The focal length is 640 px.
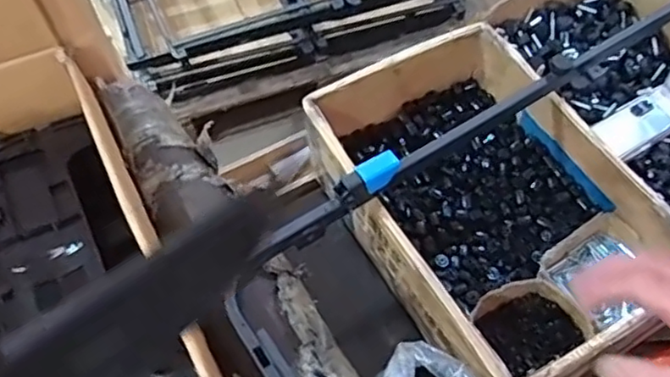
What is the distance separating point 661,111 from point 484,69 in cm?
30.1

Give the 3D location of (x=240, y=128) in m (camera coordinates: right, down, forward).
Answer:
(-0.280, -0.181, 1.996)

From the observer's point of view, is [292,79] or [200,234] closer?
[200,234]

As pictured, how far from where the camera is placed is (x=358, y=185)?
0.793 meters

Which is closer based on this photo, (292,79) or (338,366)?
(338,366)

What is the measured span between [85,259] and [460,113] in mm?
615

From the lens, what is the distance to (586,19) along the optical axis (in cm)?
116.1

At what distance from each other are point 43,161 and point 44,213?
8.7cm

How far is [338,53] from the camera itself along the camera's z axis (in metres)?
1.985

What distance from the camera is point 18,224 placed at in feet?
2.804

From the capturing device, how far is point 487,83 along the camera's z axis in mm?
1106

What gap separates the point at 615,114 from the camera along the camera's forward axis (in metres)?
1.051

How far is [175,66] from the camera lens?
1.846 m

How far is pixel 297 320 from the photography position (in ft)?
2.470

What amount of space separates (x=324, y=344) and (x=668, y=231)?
48.3 cm

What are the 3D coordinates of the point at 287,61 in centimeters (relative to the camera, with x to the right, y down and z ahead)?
(-13.3, -37.3, 193.0)

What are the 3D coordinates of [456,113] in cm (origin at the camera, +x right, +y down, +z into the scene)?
(20.9, -12.8, 108.3)

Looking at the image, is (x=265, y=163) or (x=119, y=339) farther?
(x=265, y=163)

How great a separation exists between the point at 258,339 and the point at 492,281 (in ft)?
1.272

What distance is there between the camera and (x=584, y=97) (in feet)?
3.531

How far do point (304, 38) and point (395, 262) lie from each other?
3.939ft

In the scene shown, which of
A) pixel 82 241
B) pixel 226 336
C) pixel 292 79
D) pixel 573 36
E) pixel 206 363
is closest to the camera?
pixel 206 363

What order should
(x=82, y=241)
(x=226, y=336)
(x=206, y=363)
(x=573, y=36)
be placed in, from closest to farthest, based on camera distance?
(x=206, y=363)
(x=226, y=336)
(x=82, y=241)
(x=573, y=36)
